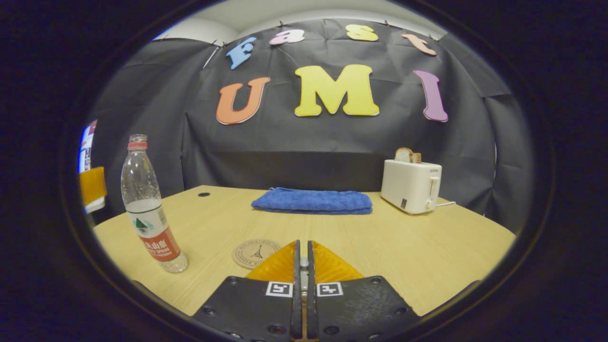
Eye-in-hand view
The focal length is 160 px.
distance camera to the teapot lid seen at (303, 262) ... 10.1cm
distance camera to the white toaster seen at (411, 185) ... 35.8cm
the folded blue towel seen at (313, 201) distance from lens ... 43.8cm
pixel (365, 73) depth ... 49.5cm
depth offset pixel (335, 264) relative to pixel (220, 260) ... -8.9cm
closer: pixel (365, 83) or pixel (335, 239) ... pixel (335, 239)
